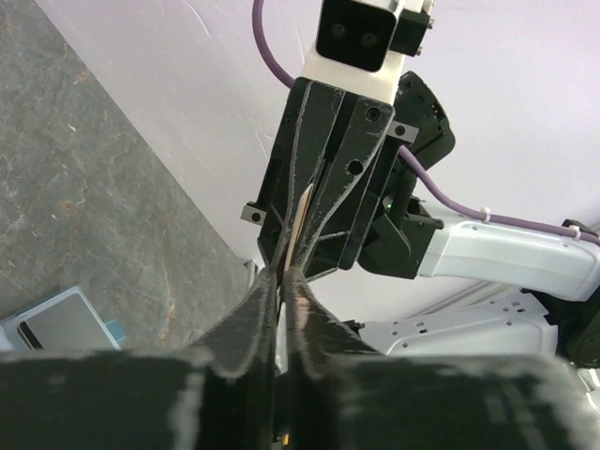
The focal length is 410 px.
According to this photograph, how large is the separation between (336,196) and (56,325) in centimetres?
21.5

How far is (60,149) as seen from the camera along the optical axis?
400 mm

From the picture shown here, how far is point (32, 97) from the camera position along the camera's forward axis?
40.4 cm

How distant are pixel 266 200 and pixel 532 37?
527 millimetres

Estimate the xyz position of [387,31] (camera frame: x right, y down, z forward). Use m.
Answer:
(0.047, -0.105, 0.221)

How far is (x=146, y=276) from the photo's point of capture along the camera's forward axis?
42.3 cm

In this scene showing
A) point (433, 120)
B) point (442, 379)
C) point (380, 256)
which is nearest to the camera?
point (442, 379)

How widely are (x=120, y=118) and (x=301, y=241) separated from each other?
0.476m

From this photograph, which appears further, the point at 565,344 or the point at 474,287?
the point at 474,287

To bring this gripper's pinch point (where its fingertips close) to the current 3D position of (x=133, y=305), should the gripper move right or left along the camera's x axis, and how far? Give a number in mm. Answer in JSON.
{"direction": "left", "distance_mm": 151}

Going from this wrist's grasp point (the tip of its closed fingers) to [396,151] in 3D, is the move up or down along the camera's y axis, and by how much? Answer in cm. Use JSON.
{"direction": "up", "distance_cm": 6.4}

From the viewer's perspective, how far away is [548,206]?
679 mm

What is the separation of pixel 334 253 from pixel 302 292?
133 millimetres

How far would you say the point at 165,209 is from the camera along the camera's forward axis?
1.775ft

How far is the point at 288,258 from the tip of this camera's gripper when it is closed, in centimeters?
3.1

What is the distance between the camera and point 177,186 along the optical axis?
2.020 feet

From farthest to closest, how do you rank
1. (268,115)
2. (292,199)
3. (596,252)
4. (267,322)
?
1. (268,115)
2. (596,252)
3. (292,199)
4. (267,322)

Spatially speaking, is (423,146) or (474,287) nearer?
(423,146)

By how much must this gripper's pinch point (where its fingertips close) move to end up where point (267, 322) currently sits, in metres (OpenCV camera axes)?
(0.000, 0.003, -0.056)

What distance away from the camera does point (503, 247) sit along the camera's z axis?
370 millimetres

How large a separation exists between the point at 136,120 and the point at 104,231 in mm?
280

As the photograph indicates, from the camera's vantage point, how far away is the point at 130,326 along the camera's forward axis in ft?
1.182

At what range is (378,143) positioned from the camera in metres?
0.221

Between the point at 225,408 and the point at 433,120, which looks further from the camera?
the point at 433,120

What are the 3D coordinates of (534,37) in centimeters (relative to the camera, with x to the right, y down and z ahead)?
(32.8, -26.3, 57.4)

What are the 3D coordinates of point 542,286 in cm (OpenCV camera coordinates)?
(23.1, 5.9, 39.3)

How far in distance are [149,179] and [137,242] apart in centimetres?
13.7
